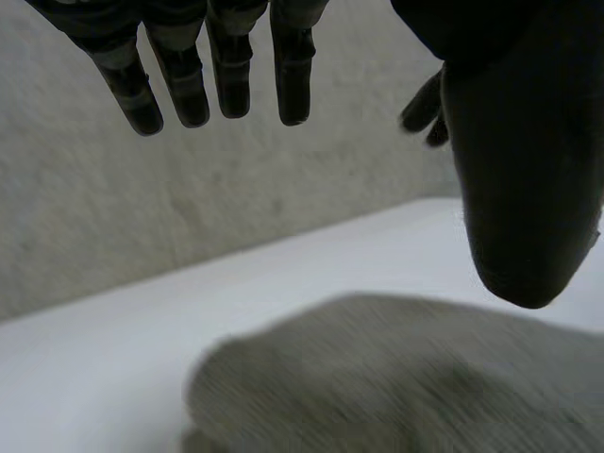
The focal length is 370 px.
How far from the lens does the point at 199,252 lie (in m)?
0.676

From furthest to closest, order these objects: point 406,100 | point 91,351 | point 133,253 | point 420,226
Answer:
point 406,100
point 420,226
point 133,253
point 91,351

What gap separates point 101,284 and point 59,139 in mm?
231

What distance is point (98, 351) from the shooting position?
1.311 ft

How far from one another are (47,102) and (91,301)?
11.85 inches

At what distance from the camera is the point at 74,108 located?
0.552m

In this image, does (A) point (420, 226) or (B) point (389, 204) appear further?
(B) point (389, 204)

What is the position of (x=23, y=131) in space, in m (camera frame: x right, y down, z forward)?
(-0.398, -0.140, 0.522)

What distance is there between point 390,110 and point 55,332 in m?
0.792

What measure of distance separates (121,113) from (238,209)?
253mm

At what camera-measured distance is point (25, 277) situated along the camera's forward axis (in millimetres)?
540

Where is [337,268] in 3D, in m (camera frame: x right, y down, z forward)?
(0.053, 0.059, 0.567)

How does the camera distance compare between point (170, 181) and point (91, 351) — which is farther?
point (170, 181)

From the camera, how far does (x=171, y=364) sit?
35.6cm

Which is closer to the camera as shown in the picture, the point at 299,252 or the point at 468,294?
the point at 468,294

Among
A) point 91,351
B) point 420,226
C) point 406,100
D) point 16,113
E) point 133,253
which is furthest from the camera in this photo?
point 406,100

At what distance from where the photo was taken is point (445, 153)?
1.011m

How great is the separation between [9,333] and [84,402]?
0.266 m

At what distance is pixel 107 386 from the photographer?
1.088 ft

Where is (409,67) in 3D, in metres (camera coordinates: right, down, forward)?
(0.261, -0.400, 0.907)

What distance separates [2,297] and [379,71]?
2.748 feet

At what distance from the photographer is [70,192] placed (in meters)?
0.560

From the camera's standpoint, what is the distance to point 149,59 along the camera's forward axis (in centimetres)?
59.9
